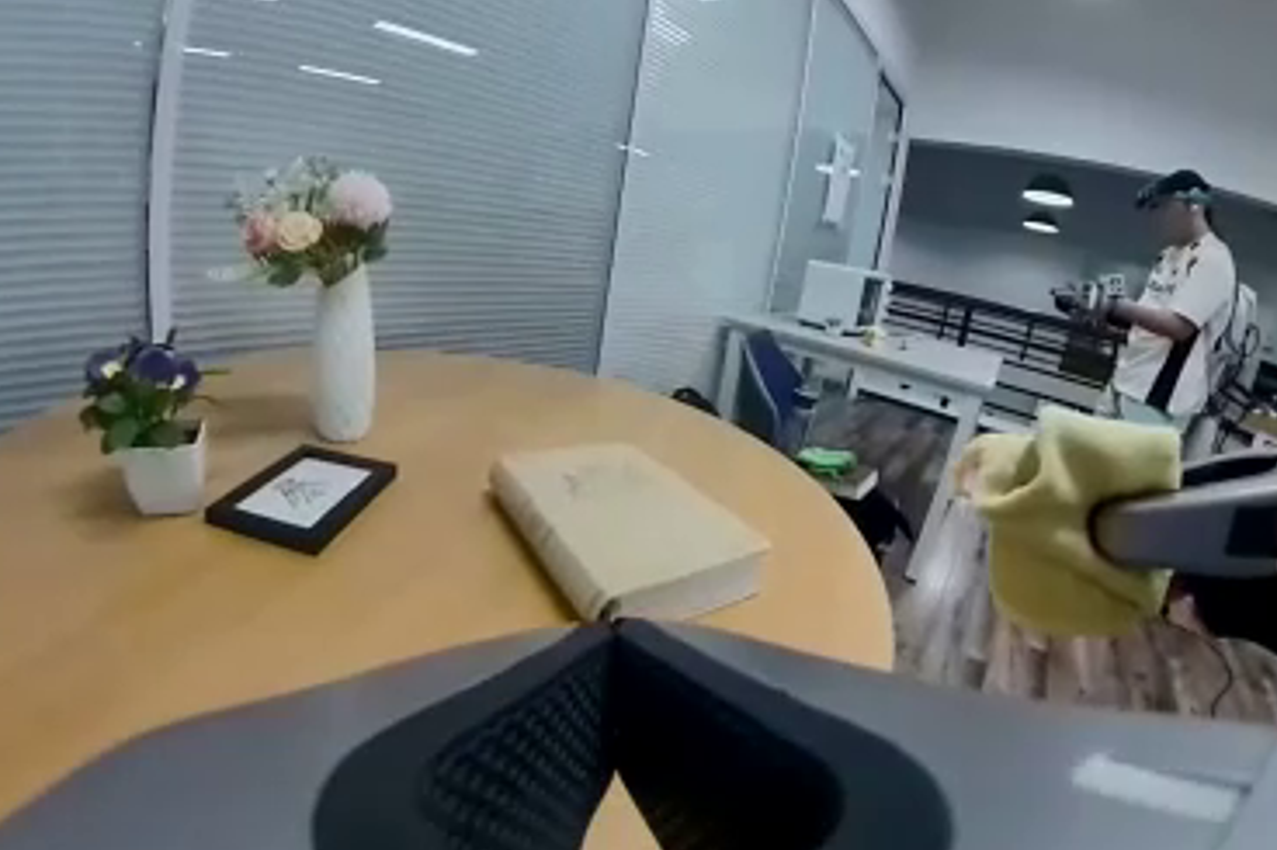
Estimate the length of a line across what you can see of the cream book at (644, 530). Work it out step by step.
Actual size ~ 17.8 cm
Endpoints: (524, 535), (742, 526)
Size in the image = sqrt((742 - 524)**2 + (535 - 526)**2) = 218 px
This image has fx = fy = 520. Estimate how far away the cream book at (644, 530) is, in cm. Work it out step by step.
Depth = focal length * actual size / size in the image = 520 * 17.8 / 218 = 42.5 cm
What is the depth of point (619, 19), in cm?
125.1
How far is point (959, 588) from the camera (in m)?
1.665
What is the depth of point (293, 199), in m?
0.476
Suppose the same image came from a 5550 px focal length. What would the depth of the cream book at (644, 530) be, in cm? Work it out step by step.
Depth = focal length * actual size / size in the image = 5550 * 17.8 / 218 = 453.2 cm
